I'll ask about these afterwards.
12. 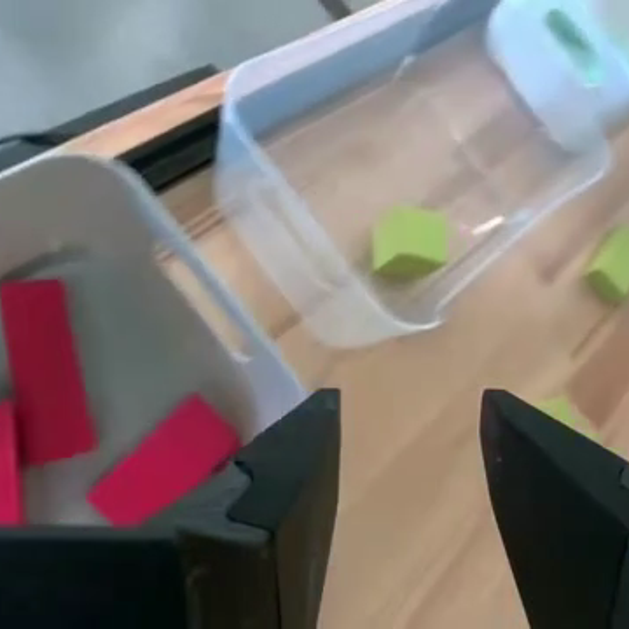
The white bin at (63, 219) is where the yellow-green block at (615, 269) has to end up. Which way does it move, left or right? Left
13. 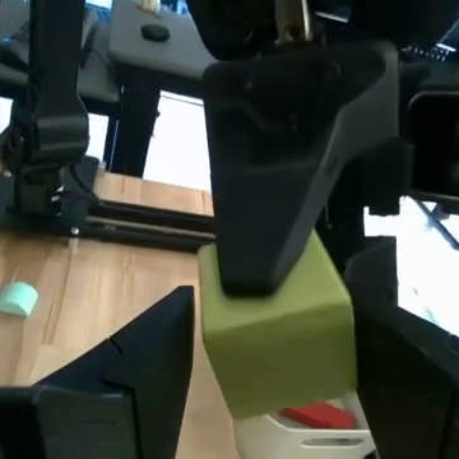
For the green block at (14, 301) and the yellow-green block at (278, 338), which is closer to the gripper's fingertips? The yellow-green block
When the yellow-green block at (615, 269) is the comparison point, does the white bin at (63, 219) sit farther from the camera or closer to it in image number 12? Closer
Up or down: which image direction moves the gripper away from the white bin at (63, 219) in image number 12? Down
